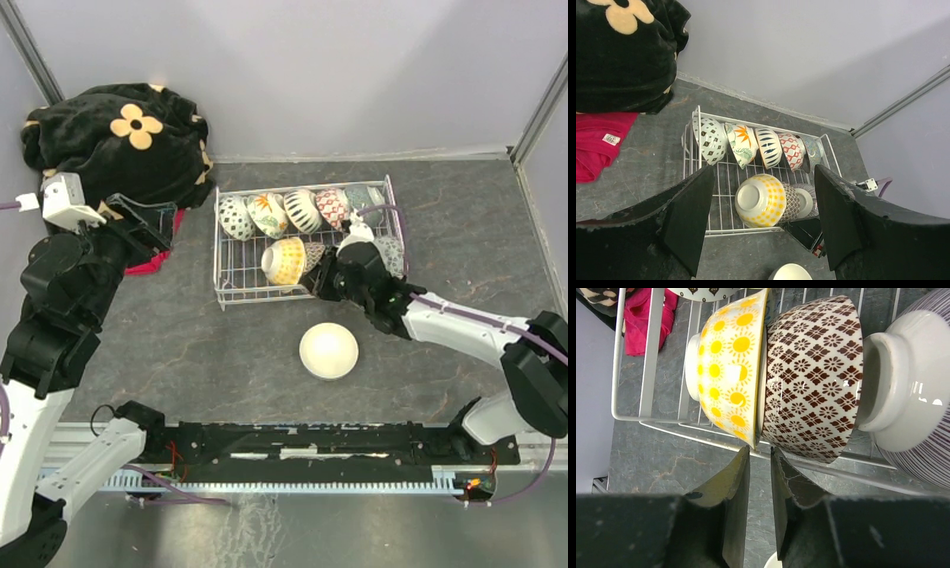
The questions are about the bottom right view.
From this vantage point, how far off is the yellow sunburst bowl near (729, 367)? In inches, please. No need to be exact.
around 5 inches
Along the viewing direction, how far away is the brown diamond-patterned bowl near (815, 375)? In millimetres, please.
around 108 millimetres
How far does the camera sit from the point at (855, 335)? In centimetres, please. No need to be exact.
around 10 centimetres
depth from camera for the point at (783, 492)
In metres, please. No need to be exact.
around 0.08 metres
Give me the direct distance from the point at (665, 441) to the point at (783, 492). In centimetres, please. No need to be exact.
around 39 centimetres
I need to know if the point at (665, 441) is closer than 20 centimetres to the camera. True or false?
false
